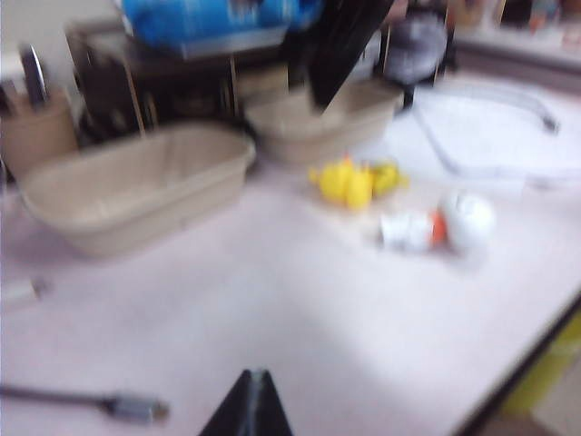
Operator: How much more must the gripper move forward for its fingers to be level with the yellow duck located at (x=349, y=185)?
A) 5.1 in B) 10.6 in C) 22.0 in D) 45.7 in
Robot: B
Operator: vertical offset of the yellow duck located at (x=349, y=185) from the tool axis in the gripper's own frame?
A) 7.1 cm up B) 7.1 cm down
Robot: B
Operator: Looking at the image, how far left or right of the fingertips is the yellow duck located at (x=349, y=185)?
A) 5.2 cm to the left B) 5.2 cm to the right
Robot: B
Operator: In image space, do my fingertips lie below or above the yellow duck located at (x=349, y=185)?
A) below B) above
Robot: A
